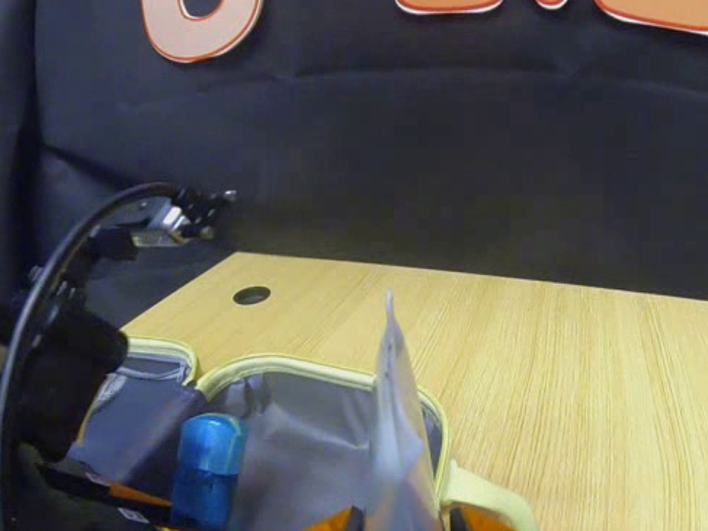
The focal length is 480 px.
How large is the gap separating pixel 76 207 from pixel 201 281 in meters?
0.393

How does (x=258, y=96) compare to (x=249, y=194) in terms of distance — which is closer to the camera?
(x=258, y=96)

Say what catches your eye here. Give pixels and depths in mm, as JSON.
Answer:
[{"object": "tube", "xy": [400, 489], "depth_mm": 106}]

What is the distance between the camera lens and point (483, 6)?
1.339ft

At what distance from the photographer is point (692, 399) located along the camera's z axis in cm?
34.6

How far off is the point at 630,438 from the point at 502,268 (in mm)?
322

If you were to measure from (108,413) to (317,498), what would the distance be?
20.5 cm

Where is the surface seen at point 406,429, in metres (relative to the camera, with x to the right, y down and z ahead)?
(0.013, 0.048, 0.114)

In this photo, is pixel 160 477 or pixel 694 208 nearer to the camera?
pixel 160 477

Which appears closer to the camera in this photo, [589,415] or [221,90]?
[589,415]

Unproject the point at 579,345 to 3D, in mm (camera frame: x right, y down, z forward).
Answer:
(244, 95, 458)

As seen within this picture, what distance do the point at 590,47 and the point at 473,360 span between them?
0.395 metres

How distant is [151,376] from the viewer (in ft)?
1.339

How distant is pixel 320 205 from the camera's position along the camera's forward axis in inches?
25.64

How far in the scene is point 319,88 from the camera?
21.32 inches

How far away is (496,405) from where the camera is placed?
0.392m

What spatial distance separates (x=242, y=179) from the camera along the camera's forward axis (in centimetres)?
67.5

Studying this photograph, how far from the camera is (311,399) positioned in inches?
15.12
